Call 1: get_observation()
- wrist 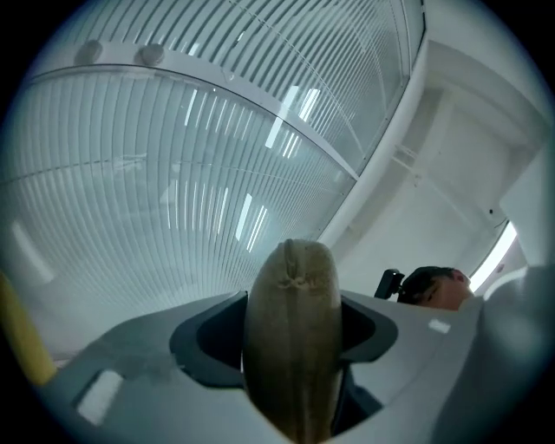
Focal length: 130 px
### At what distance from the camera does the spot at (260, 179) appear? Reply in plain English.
The camera sees the spot at (260, 179) at a depth of 0.37 m.

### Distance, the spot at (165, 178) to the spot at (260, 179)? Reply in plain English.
The Euclidean distance from the spot at (165, 178) to the spot at (260, 179) measures 0.24 m.

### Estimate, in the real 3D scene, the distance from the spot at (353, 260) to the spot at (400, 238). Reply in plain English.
In the real scene, the spot at (353, 260) and the spot at (400, 238) are separated by 0.84 m, point to point.

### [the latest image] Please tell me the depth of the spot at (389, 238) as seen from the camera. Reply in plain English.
The distance from the camera to the spot at (389, 238) comes out to 1.67 m.

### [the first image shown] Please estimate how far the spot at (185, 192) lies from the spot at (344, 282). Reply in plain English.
The straight-line distance between the spot at (185, 192) and the spot at (344, 282) is 2.65 m.

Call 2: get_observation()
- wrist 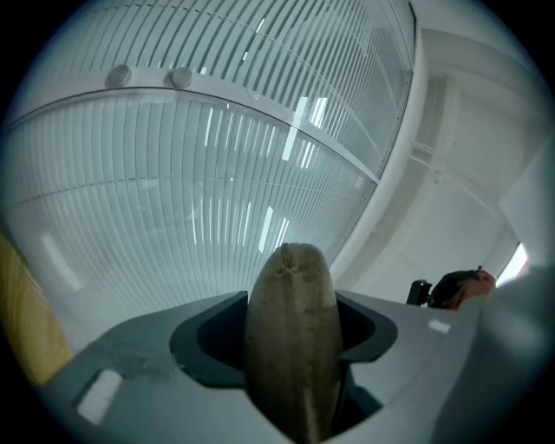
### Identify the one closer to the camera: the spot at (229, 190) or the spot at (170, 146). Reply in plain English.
Looking at the spot at (229, 190) and the spot at (170, 146), the camera sits closer to the spot at (170, 146).

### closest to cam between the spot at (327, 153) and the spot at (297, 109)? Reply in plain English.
Comparing the spot at (327, 153) and the spot at (297, 109), the smaller distance from the camera belongs to the spot at (297, 109).

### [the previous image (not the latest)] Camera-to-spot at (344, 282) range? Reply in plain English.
Relative to the camera, the spot at (344, 282) sits at a depth of 2.19 m.

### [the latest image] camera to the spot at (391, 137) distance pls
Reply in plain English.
Relative to the camera, the spot at (391, 137) sits at a depth of 0.70 m.

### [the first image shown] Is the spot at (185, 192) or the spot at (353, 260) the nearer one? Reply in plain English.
Between the spot at (185, 192) and the spot at (353, 260), the lens is nearest to the spot at (185, 192).

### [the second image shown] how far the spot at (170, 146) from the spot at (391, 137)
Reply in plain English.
Measured point to point, the spot at (170, 146) and the spot at (391, 137) are 1.26 m apart.

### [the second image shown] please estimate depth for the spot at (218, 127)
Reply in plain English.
The distance from the camera to the spot at (218, 127) comes out to 0.20 m.

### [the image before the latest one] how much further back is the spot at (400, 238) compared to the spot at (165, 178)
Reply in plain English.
The range offset of the spot at (400, 238) beyond the spot at (165, 178) is 1.36 m.

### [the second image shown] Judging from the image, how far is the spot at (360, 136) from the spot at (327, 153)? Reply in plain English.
A string stretched from the spot at (360, 136) to the spot at (327, 153) would measure 0.25 m.

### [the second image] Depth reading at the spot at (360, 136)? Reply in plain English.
From the lens, the spot at (360, 136) is about 0.47 m away.

